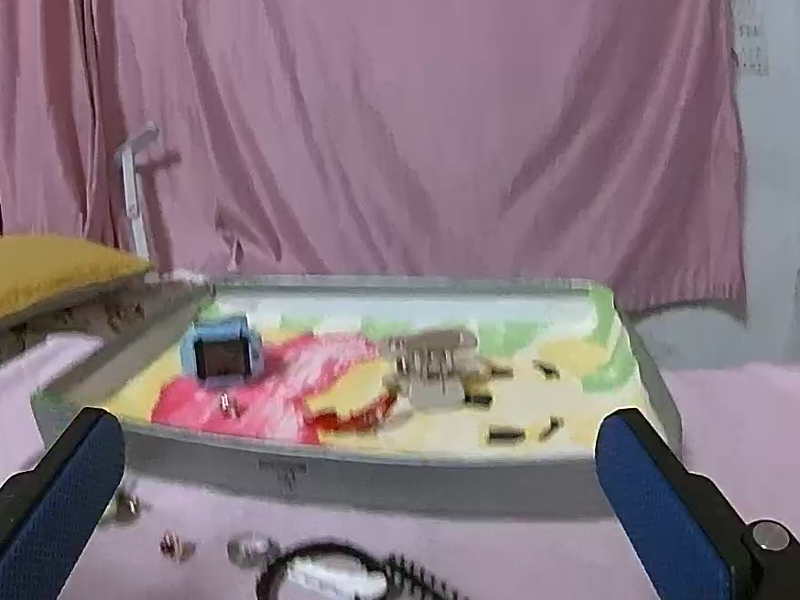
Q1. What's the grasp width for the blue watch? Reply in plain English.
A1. I'd say 5.6cm.

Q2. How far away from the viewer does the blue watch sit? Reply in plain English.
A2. The camera is 36.1cm from the blue watch.

